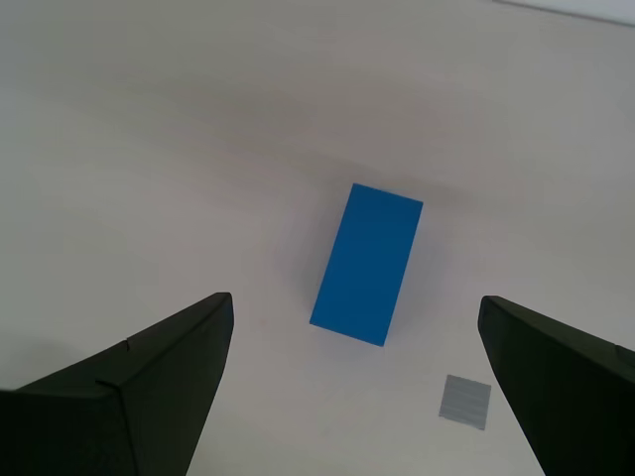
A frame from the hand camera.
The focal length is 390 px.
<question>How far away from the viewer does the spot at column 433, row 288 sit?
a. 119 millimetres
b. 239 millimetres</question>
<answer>b</answer>
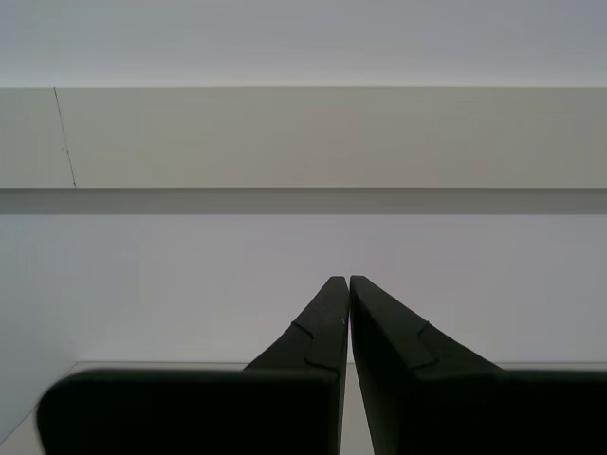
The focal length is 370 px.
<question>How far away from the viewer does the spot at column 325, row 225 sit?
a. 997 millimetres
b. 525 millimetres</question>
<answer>b</answer>
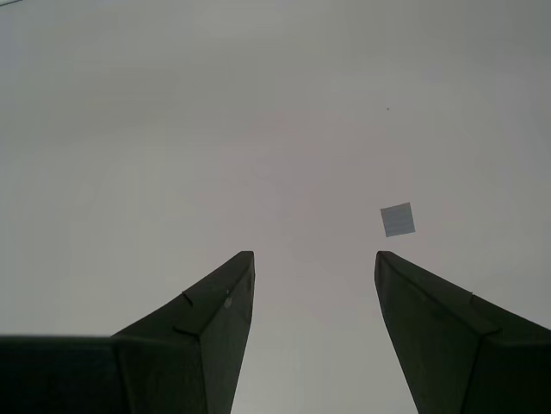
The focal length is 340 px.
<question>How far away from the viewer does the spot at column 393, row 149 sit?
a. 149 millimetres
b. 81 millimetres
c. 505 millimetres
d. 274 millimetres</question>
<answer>d</answer>
